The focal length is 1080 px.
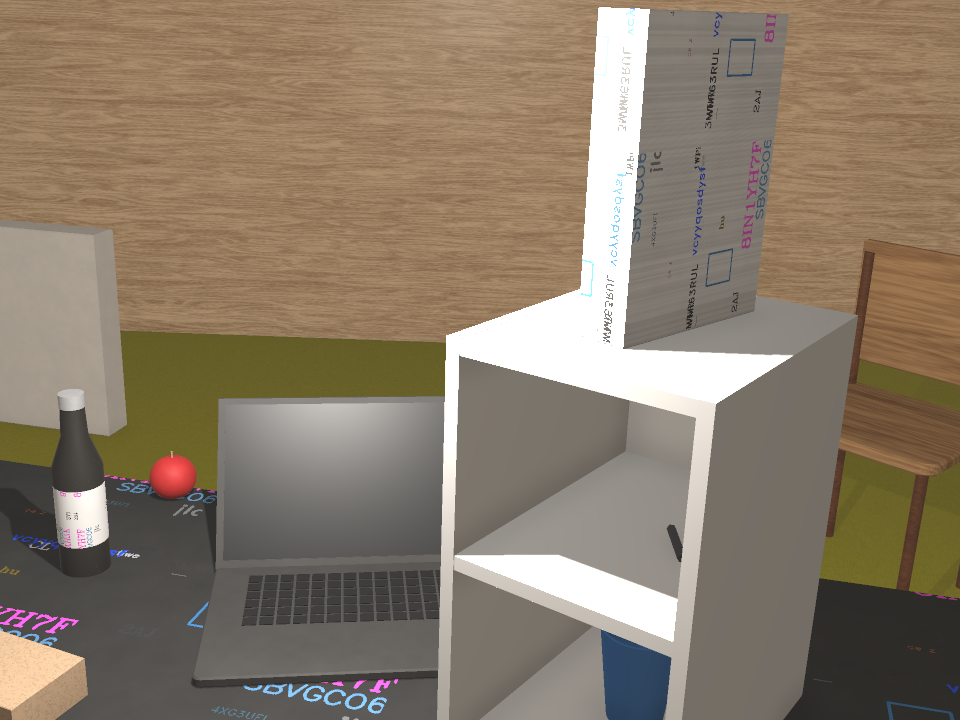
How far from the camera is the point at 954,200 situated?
446.1cm

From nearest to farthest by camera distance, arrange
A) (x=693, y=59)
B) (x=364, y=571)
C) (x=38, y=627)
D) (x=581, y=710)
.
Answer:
(x=693, y=59), (x=581, y=710), (x=38, y=627), (x=364, y=571)

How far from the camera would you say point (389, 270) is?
459.6 cm

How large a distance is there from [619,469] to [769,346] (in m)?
0.294

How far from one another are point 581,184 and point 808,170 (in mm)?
929

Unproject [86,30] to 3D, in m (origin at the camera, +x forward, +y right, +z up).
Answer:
(4.311, -1.568, 1.313)

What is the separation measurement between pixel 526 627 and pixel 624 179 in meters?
0.493

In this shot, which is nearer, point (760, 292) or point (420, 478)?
point (420, 478)

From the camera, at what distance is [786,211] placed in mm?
4487

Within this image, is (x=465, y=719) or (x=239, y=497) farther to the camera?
(x=239, y=497)

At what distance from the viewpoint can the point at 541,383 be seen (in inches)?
40.58

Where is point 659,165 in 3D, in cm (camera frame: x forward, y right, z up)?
(86.6, 14.4, 15.6)

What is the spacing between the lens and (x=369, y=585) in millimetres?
1313

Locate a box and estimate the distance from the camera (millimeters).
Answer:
(677, 169), 884 millimeters

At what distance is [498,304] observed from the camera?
4634 millimetres

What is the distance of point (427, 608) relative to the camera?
126.8 centimetres

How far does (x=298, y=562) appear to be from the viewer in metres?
1.355

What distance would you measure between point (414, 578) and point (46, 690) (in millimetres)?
444
